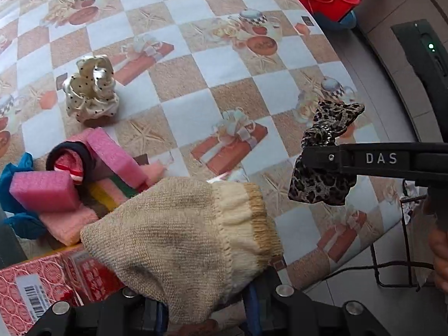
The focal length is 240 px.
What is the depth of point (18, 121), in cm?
25.1
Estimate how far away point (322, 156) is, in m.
0.167
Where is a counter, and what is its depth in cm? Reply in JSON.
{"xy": [197, 50], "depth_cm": 29.8}
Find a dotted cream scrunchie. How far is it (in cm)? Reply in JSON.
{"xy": [91, 89], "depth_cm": 24.7}
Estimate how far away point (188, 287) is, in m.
0.075
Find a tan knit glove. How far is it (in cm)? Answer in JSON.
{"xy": [186, 244], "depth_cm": 7.7}
